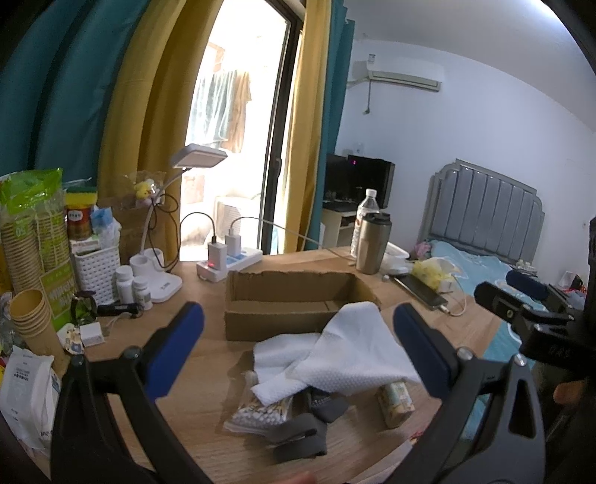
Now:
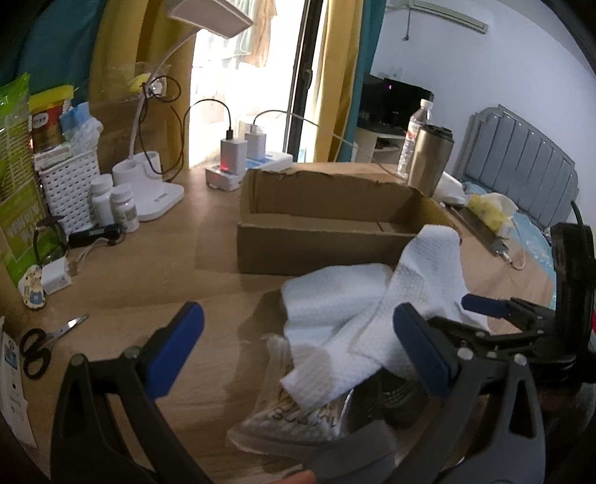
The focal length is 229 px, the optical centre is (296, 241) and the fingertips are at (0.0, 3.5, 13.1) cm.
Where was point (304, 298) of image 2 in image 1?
[264, 351]
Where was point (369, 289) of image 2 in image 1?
[303, 346]
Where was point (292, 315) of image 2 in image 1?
[257, 359]
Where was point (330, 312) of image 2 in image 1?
[278, 358]
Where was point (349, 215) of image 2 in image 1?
[301, 298]
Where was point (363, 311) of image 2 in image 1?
[299, 357]
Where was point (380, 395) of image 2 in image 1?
[310, 401]
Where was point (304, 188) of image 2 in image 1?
[268, 282]
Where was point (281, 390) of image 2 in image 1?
[253, 397]
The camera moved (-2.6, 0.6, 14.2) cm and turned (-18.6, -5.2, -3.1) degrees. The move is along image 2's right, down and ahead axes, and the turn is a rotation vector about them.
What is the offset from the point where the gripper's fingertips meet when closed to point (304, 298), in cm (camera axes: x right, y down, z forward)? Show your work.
Match in image 1: (264, 351)
Lens distortion: too large to triangulate
Estimated depth ≈ 17.0 cm
Right of the camera = (x - centre x) × depth / focal length = (304 - 296) × 17.0 / 229 = 0.6 cm
Down from the camera = (y - centre y) × depth / focal length = (298 - 241) × 17.0 / 229 = 4.2 cm
Offset = (right, down, depth) - fingertips = (0.6, 4.2, 17.0) - (0.0, 3.5, 13.1) = (0.6, 0.7, 3.9) cm
Between the fingers? no
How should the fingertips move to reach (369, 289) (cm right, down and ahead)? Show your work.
Match in image 1: (303, 346)
Lens distortion: too large to triangulate
Estimated depth ≈ 17.6 cm
Right of the camera ≈ 6.0 cm
Down from the camera ≈ 3.9 cm
Offset = (right, down, depth) - fingertips = (6.0, 3.9, 17.6) - (0.0, 3.5, 13.1) = (6.0, 0.4, 4.5) cm
Between the fingers? no
